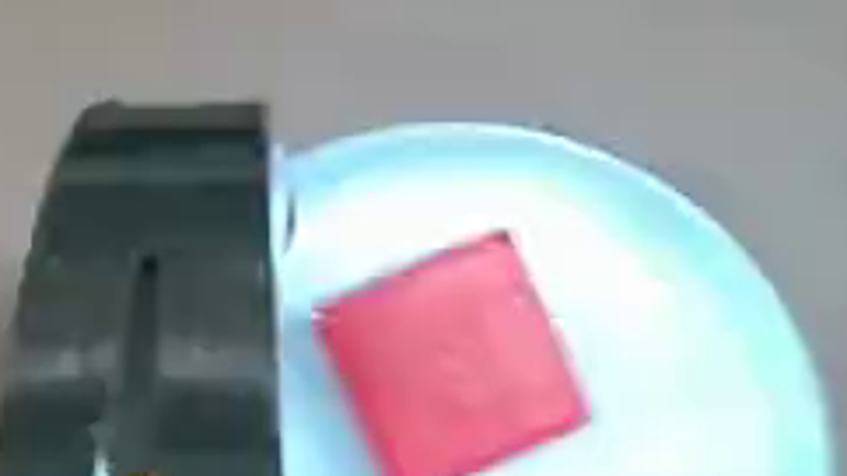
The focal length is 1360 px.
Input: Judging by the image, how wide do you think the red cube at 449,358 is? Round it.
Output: 5 centimetres, roughly.
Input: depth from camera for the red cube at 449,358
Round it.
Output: It's 30 centimetres away.
